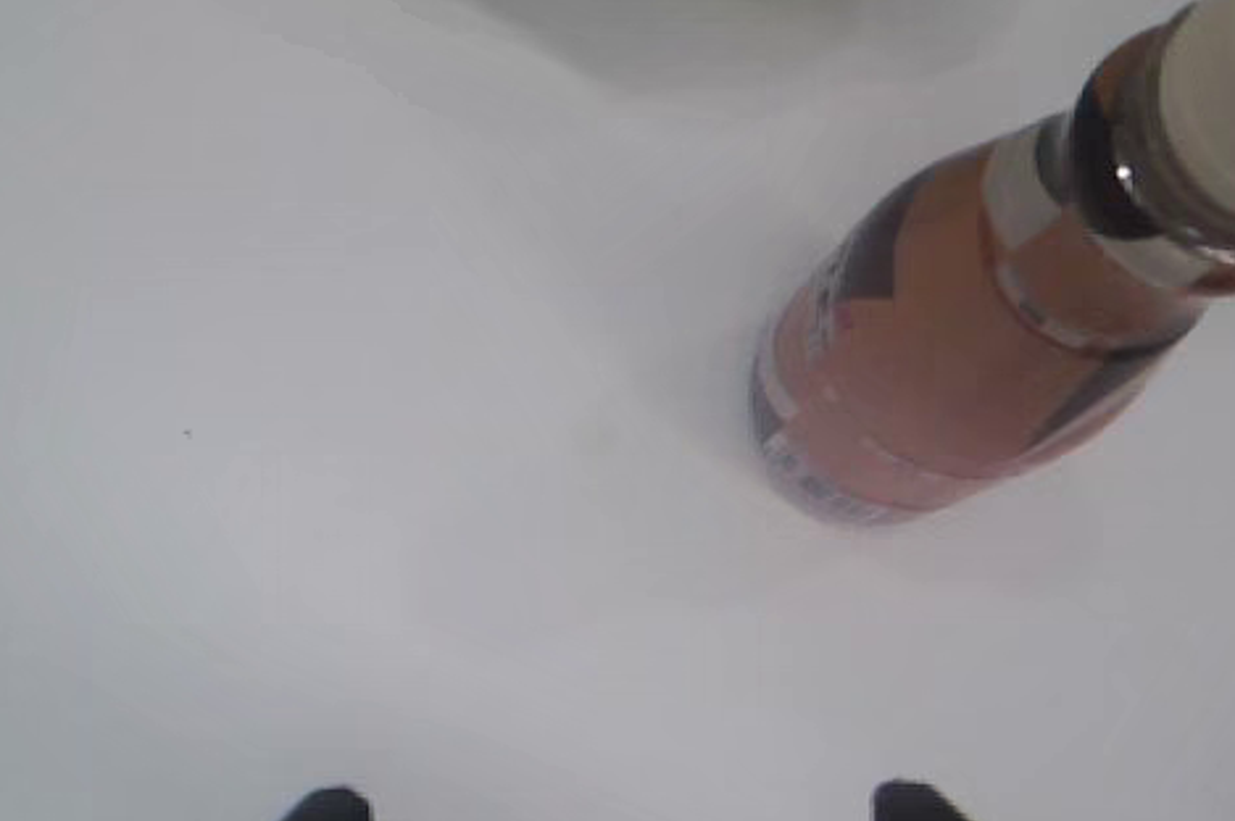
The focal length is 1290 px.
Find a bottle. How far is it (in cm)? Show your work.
Pixel: (1004, 303)
Opposite edges: (1044, 121), (1184, 334)
Apparent span = √((1184 − 1044)² + (334 − 121)²) = 255 px
Physical span ≈ 3.6 cm
Distance = focal length × physical span ÷ apparent span = 1290 × 3.6 ÷ 255 = 18.2 cm
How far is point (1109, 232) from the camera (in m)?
0.17
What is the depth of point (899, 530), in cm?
29.4
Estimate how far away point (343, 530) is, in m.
0.28
